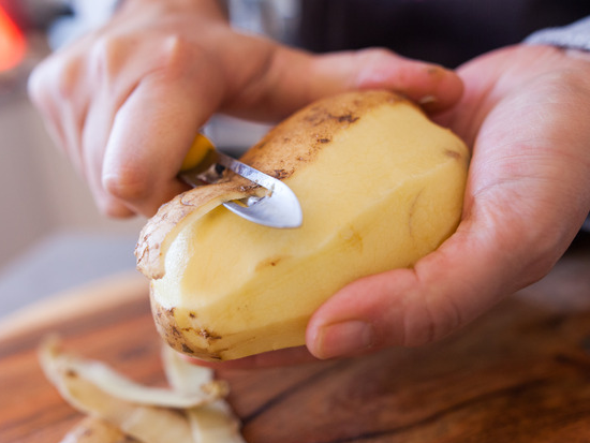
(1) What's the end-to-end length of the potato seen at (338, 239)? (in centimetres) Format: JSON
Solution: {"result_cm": 10.9}
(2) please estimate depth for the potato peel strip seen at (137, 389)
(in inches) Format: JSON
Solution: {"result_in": 11.0}
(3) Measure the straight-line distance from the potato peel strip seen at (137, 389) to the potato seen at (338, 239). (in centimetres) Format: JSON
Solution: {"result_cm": 12.2}
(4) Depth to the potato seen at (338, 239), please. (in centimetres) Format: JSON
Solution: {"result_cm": 20.5}
